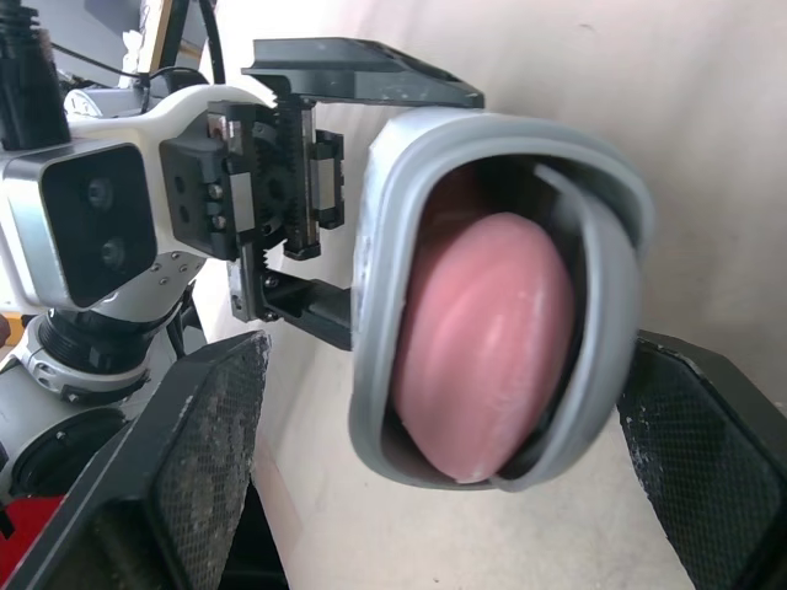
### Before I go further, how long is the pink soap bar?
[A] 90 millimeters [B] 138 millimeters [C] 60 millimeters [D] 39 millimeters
D

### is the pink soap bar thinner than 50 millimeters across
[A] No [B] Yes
B

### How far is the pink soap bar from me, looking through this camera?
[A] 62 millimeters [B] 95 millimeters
A

